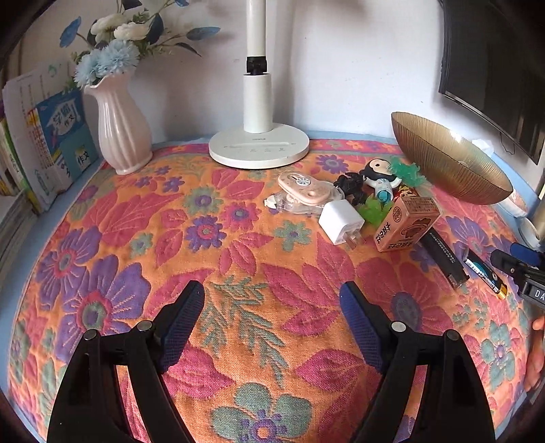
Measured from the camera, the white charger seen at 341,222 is 0.161 metres away.
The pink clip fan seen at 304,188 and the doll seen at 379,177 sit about 0.104 metres from each other.
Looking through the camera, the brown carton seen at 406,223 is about 0.134 metres away.
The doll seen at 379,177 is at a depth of 0.218 metres.
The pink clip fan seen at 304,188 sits 0.191 metres from the camera.
